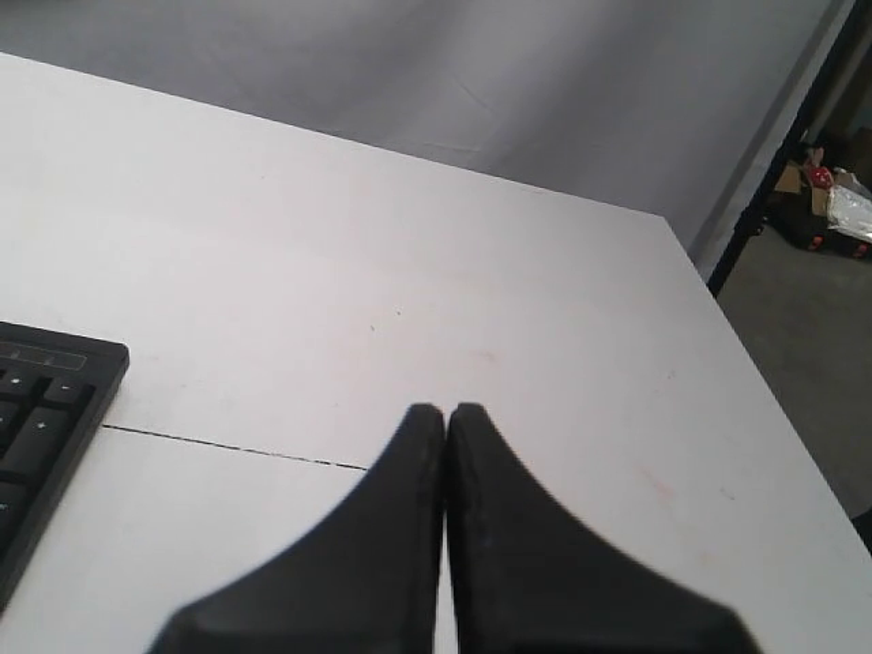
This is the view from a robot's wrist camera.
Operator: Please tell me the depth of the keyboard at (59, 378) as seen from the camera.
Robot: about 29.9 cm
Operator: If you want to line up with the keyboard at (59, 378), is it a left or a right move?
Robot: left
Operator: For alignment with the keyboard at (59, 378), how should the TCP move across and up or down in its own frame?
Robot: left: 16.5 cm, down: 6.3 cm
